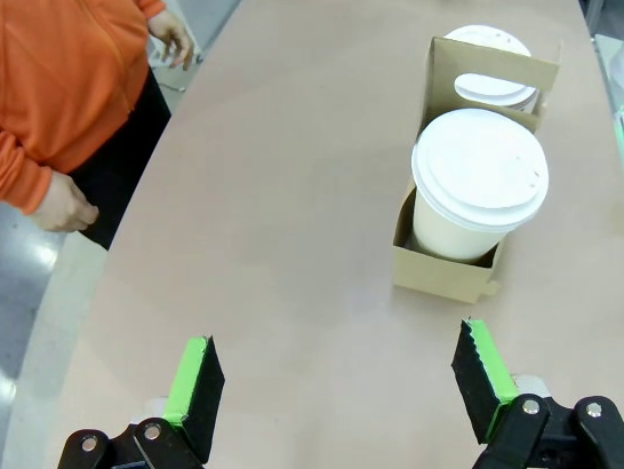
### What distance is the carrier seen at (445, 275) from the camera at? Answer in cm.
33.7 cm

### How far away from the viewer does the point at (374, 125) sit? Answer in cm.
48.9 cm

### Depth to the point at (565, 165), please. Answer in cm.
41.7 cm

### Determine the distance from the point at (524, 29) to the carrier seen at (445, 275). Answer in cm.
45.2 cm

